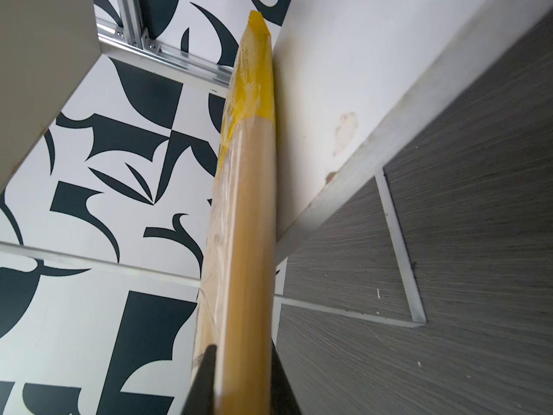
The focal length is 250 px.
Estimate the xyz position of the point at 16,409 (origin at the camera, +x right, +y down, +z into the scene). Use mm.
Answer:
(-432, 316, 353)

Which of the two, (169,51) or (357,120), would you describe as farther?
(169,51)

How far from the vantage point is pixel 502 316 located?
179 mm

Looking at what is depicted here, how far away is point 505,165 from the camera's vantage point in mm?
200

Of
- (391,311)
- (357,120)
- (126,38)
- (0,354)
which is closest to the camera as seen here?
(357,120)

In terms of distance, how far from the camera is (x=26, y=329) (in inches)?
14.78

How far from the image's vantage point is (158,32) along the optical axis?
507mm

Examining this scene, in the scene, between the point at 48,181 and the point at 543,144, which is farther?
the point at 48,181

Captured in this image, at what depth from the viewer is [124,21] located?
1.492 ft

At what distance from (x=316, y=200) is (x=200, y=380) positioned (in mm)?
55

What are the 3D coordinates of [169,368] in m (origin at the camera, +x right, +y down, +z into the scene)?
(-0.209, 0.292, 0.453)

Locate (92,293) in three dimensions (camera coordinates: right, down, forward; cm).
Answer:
(-34.4, 15.1, 42.4)

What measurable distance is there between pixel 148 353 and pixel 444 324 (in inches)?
18.68

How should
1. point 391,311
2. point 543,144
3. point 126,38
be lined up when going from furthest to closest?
point 126,38
point 391,311
point 543,144

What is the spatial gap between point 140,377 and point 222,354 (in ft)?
1.694

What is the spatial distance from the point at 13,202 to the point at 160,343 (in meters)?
0.366

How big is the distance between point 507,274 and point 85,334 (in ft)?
1.879

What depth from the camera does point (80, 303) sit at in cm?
41.3

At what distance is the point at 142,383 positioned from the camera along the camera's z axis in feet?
1.412

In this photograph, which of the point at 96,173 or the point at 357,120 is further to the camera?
the point at 96,173

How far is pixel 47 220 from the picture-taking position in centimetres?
41.6

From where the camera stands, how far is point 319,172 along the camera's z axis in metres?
0.074

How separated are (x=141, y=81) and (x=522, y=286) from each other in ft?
2.131
